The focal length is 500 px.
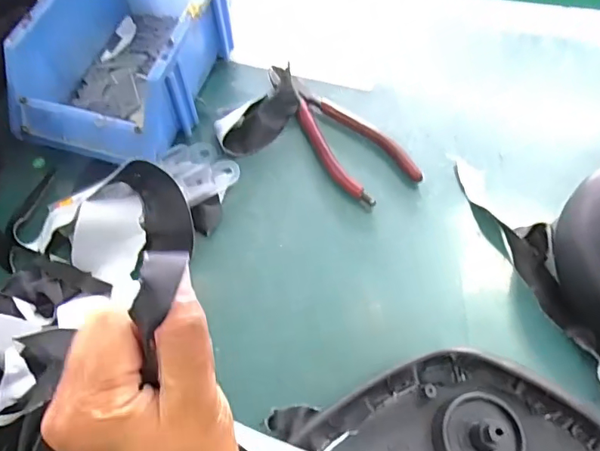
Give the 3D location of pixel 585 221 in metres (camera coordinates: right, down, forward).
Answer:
(0.177, -0.003, 0.309)

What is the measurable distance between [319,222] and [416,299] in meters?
0.088

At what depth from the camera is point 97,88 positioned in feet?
1.376

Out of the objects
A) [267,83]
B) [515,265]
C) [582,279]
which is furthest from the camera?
[267,83]

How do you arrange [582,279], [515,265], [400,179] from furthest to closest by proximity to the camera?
1. [400,179]
2. [515,265]
3. [582,279]

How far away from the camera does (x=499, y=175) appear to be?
0.385 m

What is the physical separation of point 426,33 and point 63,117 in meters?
0.332

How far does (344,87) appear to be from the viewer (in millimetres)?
428

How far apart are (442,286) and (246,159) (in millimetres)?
174

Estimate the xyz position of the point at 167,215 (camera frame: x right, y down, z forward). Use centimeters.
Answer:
(-9.2, -0.7, 34.3)

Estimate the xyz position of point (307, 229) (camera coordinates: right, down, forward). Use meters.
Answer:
(0.006, 0.003, 0.361)

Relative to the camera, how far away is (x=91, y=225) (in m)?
0.330

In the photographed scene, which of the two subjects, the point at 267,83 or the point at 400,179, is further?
the point at 267,83

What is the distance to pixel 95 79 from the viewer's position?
42.4cm

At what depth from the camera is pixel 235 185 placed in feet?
1.230

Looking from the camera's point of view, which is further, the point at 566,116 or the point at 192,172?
the point at 566,116

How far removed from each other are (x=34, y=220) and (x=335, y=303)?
8.89 inches

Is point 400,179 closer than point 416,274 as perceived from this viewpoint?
No

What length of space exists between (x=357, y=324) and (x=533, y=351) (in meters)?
0.115

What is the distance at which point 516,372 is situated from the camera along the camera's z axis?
25.3 centimetres

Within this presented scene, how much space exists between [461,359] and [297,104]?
0.235m

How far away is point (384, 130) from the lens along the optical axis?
40.0 centimetres

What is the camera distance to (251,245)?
0.354 metres
